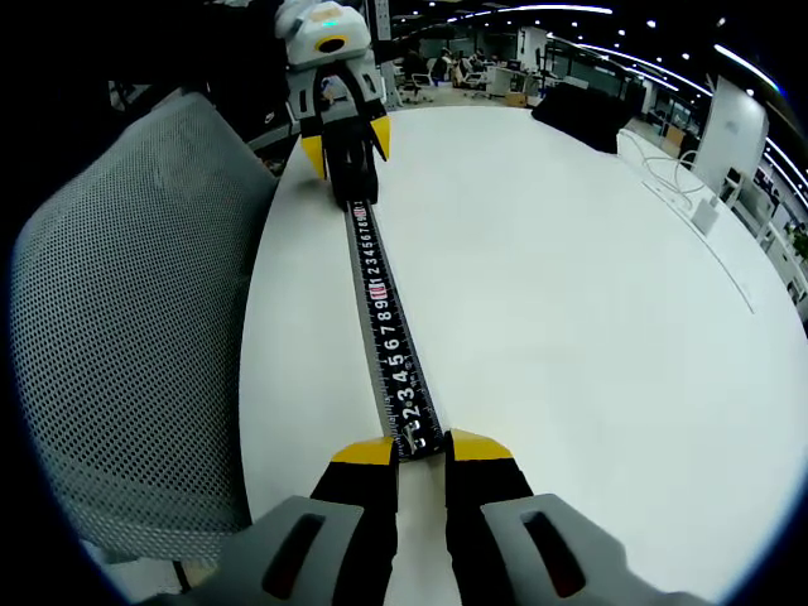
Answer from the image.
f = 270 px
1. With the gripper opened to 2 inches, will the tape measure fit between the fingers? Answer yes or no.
yes
